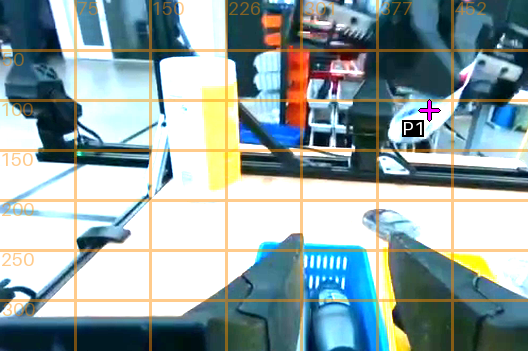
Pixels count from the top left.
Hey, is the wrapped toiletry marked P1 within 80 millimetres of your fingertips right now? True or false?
false

